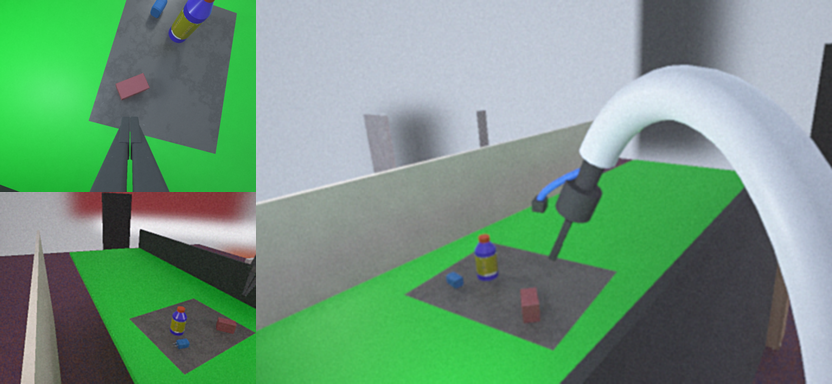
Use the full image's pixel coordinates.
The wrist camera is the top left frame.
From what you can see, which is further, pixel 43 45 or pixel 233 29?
pixel 233 29

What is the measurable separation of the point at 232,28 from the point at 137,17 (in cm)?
30.2

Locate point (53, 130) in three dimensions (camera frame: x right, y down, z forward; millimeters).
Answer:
(-179, 83, 243)

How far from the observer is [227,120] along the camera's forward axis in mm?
284

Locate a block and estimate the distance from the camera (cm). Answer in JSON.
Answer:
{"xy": [132, 86], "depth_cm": 22.3}

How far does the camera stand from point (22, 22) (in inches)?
10.39

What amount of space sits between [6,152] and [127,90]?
1.018ft

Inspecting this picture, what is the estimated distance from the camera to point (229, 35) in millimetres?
313

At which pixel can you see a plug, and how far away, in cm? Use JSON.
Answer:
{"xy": [158, 8], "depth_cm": 27.0}

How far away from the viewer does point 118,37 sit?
0.28 m

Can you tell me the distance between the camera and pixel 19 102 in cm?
24.4

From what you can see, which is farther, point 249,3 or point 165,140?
point 249,3

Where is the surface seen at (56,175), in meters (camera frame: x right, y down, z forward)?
(-0.166, 0.185, 0.234)

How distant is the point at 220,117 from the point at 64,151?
1.369 ft

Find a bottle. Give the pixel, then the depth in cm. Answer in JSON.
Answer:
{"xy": [190, 19], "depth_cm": 22.2}

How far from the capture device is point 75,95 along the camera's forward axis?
256 mm

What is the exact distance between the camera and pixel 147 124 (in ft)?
0.86

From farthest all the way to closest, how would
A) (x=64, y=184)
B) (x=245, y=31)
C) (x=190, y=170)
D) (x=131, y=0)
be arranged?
(x=245, y=31) → (x=131, y=0) → (x=190, y=170) → (x=64, y=184)

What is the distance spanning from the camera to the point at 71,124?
0.25 meters

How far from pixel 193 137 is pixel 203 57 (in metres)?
0.23
